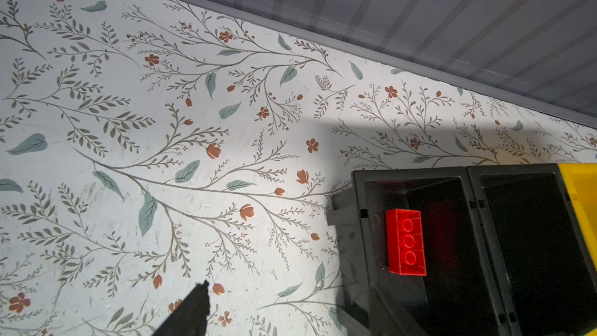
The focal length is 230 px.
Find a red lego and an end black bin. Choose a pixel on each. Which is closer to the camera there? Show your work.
Red lego: at (402, 220), depth ≈ 25.5 cm
End black bin: at (453, 302), depth ≈ 22.8 cm
Depths: 22.8 < 25.5
Closer: end black bin
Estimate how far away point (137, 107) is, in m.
0.26
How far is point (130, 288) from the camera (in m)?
0.21
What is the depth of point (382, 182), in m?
0.21
